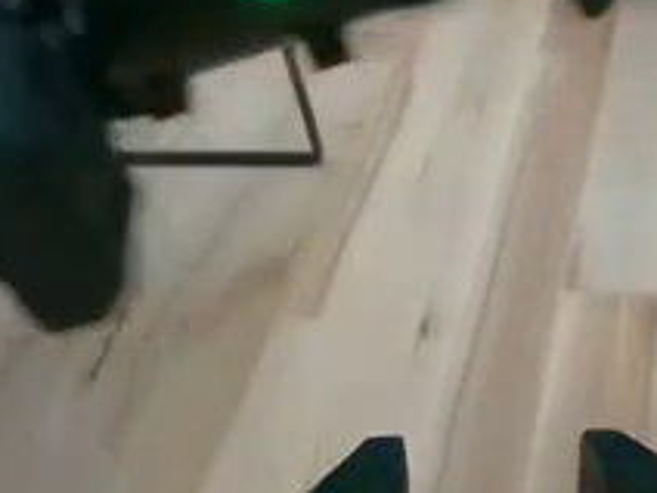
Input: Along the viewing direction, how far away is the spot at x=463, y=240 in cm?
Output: 49.7cm
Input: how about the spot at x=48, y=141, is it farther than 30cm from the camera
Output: No
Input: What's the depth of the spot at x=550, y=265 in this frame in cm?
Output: 47.0cm
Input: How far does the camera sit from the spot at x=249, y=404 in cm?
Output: 44.7cm
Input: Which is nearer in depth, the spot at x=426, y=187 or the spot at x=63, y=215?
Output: The spot at x=63, y=215
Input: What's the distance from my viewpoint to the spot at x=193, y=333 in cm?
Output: 49.1cm
